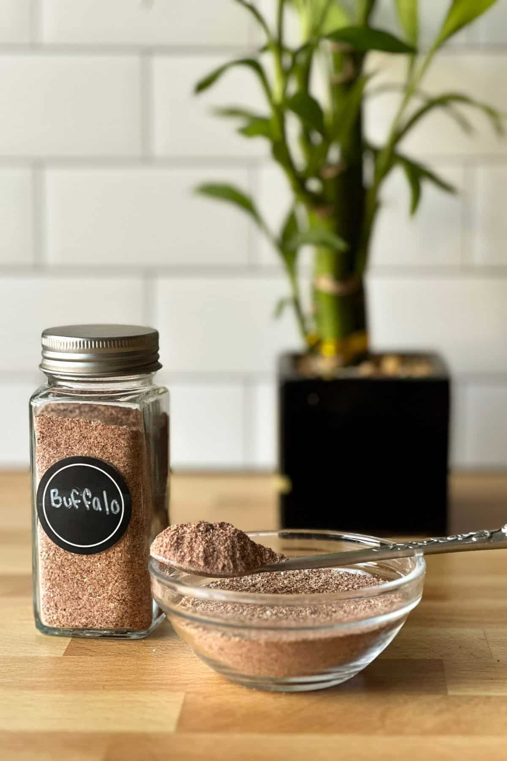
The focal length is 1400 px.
- How wide does the glass spice jar measure?
- 1.8 inches.
- How wide does the black square planter measure?
- 3.2 inches.
- Measure the glass bowl seen at [291, 619] for me, longest side.
- 3.1 inches.
- closest to cam between the black square planter and the silver metal lid?
- The silver metal lid.
- Roughly how long would you say the reddish brown spice powder seen at [295, 623] is?
- 2.8 inches.
